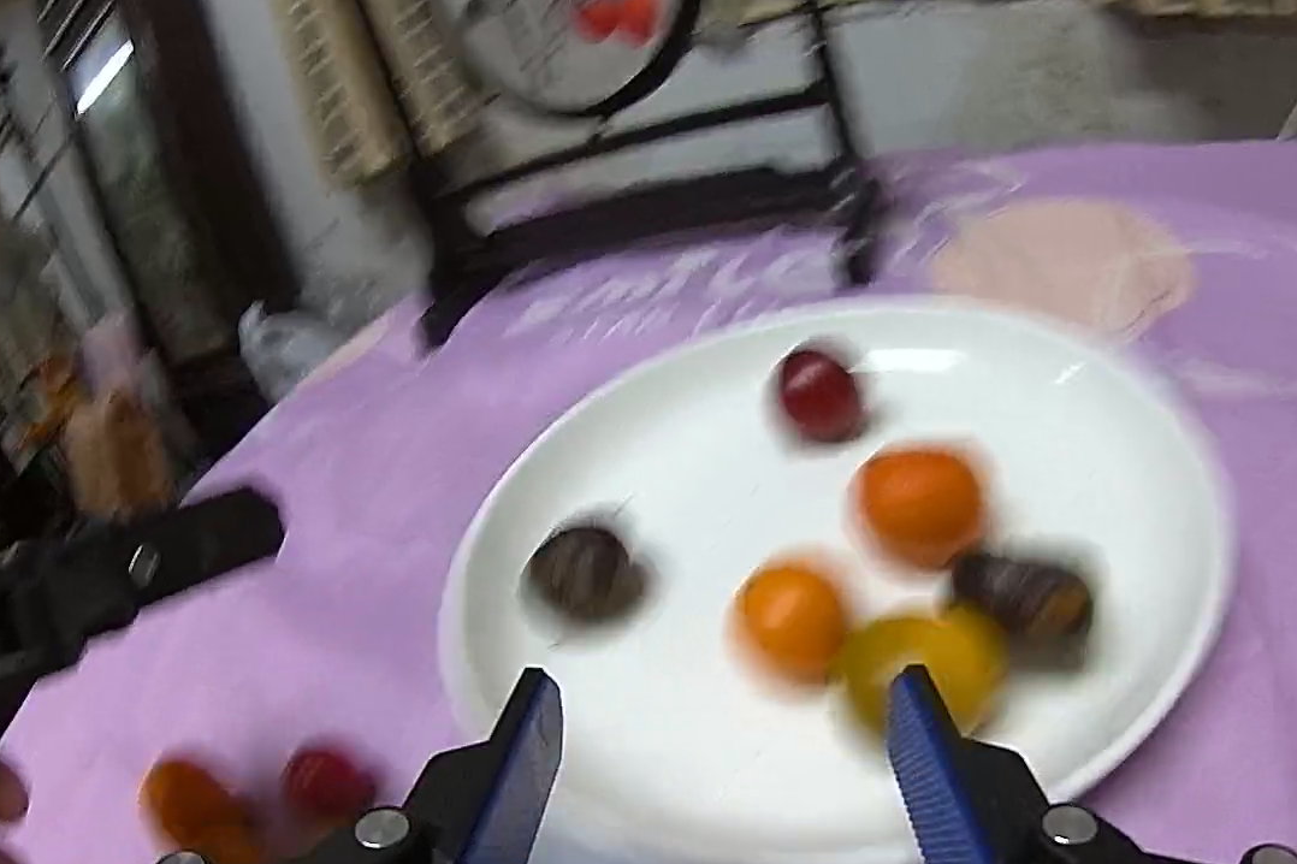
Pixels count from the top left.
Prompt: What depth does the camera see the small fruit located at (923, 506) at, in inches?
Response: approx. 8.2 inches

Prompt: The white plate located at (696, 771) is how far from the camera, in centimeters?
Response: approx. 19.3 centimeters

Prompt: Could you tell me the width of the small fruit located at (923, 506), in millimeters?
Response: approx. 38 millimeters

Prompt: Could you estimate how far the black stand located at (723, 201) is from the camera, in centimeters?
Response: approx. 47.7 centimeters

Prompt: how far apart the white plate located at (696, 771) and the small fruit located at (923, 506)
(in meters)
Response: approx. 0.099 meters

